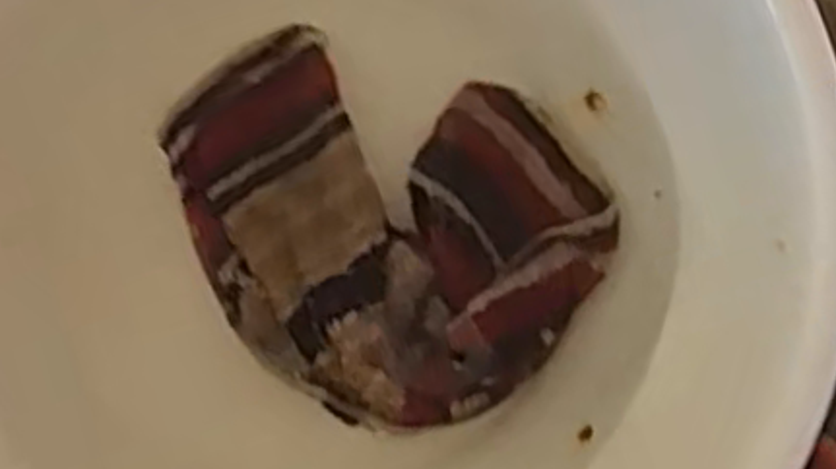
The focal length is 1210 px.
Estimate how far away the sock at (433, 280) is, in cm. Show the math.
Opposite edges: (233, 53), (524, 380)
Physical span ≈ 18.3 cm
Span in the image = √((524 − 233)² + (380 − 53)²) = 438 px
Depth = focal length × physical span / span in the image = 1210 × 18.3 / 438 = 50.6 cm
